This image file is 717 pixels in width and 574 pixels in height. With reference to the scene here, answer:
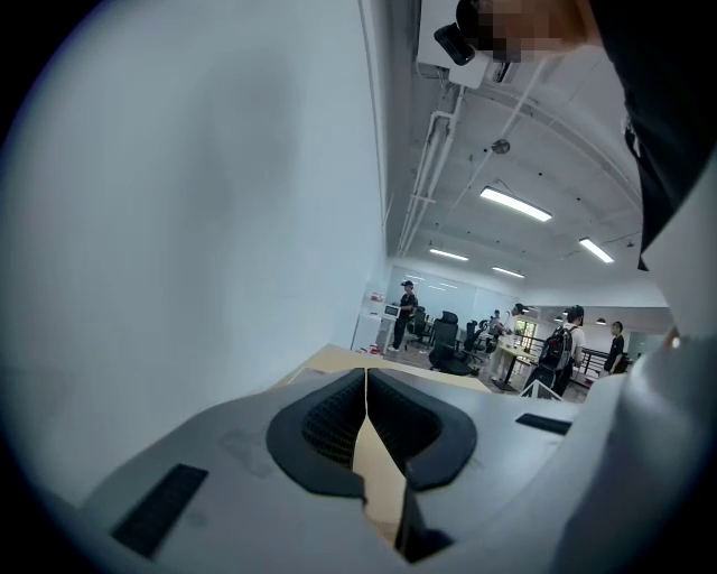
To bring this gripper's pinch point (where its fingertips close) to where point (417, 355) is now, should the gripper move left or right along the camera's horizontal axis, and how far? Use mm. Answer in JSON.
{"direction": "right", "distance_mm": 1218}

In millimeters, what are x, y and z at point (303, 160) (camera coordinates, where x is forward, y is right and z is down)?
(370, -153, -328)

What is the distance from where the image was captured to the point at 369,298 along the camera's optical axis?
2.122 m

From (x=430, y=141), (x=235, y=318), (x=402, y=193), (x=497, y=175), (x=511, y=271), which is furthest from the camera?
(x=511, y=271)

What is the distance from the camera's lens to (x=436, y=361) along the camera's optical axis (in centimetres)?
205.7

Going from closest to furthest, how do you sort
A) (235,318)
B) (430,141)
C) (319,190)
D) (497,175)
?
(235,318) → (319,190) → (430,141) → (497,175)

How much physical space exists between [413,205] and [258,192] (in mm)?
2705

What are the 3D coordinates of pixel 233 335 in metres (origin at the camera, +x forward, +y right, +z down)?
(0.295, -0.264, 0.102)

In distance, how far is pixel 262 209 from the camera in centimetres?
30.2

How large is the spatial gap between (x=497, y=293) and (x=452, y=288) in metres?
1.473

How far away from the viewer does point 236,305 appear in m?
0.294

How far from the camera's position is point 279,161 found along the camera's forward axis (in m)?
0.296

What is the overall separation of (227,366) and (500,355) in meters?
4.136

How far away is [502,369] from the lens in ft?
8.554

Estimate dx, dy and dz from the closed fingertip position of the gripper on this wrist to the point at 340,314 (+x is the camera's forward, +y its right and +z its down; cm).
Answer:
(105.8, -15.9, 14.2)

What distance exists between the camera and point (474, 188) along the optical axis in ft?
8.600

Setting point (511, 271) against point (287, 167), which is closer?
point (287, 167)

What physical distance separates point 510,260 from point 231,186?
6.033 metres

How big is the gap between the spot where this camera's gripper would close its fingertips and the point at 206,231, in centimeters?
29.3

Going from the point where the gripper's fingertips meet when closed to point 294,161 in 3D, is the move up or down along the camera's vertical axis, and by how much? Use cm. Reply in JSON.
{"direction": "up", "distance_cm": 35.5}

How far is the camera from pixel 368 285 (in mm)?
2154

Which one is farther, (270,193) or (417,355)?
(417,355)

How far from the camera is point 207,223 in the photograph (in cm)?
19.6

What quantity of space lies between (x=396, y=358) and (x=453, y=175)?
140.19 inches

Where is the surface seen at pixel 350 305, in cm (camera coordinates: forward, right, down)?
(144.1, -9.9, 16.3)

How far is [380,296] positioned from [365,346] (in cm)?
67.0

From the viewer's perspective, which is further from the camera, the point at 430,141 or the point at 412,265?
the point at 412,265
